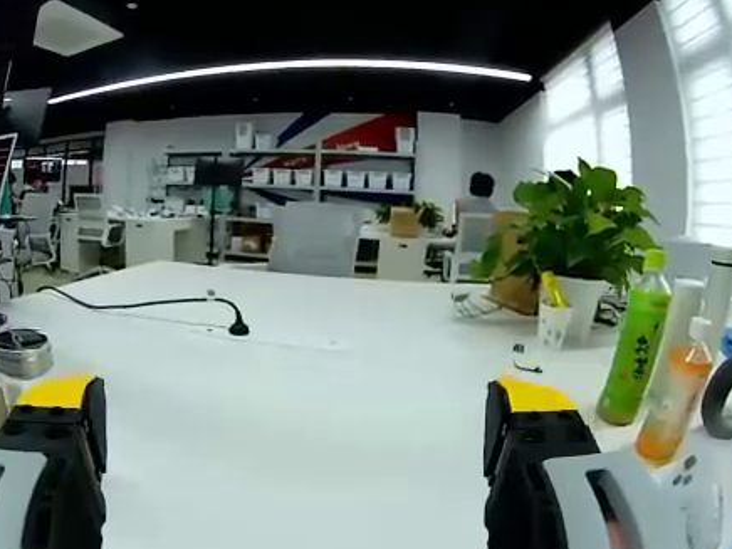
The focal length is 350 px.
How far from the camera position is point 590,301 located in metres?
0.60

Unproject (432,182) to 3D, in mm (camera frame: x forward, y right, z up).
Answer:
(5045, 1007, 1325)

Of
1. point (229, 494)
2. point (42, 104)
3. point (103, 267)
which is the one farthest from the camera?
point (103, 267)

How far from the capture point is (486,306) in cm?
90.0

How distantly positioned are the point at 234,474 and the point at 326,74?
483.7cm

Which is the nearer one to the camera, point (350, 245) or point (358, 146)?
point (350, 245)

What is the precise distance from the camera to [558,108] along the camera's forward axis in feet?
10.52

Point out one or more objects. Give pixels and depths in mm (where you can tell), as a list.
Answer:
- black cable (148, 304)
- green bottle (637, 351)
- potted plant (578, 234): 577 mm
- orange bottle (675, 393)

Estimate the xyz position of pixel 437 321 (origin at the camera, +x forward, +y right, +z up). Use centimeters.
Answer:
(76.7, 15.9, -10.5)

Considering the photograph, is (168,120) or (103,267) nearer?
(103,267)

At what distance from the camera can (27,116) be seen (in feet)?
3.44

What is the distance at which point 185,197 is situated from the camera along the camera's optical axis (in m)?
4.91

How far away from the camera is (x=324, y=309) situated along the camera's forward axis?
31.31 inches

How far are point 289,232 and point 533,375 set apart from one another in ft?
4.45

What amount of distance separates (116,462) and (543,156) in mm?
4489

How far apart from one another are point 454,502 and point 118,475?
0.28m

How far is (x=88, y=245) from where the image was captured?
297.6 cm

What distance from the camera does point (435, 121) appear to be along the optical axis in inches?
195.56
